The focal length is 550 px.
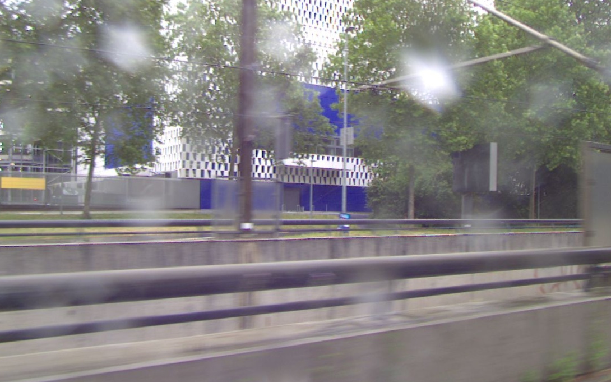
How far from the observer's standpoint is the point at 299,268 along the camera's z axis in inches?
491

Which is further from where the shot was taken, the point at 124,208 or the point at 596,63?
the point at 124,208

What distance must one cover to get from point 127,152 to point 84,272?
27.1 m

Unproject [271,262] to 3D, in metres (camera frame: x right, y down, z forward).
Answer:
(-0.76, 1.49, 12.00)

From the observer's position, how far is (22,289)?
906cm

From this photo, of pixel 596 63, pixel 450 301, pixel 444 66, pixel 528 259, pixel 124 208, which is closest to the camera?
pixel 596 63

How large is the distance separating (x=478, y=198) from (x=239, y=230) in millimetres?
44208

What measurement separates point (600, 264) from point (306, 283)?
26.0 feet

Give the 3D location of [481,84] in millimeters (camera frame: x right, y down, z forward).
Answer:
(9957, -5828, 32152)

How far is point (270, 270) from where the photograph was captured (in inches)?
473

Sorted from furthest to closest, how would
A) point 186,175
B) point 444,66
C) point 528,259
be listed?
1. point 186,175
2. point 528,259
3. point 444,66

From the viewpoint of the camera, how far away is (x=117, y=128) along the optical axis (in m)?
39.9

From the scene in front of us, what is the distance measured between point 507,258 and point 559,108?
887 inches

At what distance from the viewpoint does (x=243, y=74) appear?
11.7m

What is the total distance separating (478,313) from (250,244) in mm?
7858

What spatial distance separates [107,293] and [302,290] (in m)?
4.44

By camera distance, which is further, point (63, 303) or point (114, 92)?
point (114, 92)

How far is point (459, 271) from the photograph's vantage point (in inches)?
619

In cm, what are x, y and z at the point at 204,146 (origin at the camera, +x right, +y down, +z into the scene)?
(-842, -359, 4550)

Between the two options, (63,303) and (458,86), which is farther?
(458,86)

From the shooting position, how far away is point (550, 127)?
123 ft

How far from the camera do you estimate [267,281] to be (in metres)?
11.9

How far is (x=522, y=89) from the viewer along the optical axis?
4025cm
